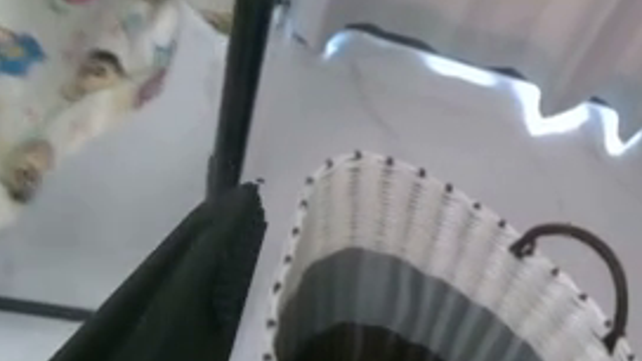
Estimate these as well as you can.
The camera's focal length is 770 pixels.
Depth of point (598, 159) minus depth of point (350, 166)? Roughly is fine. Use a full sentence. Along the depth axis, point (598, 159) lies beyond point (350, 166) by 2 ft.
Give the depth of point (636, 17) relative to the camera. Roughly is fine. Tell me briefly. The camera sees point (636, 17) at a depth of 4 ft.
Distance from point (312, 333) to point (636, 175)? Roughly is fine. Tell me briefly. The Euclidean distance from point (636, 175) to point (312, 333) measures 3 ft.
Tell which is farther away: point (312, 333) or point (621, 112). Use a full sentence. Of point (312, 333) and point (621, 112), the one sitting further away is point (621, 112).
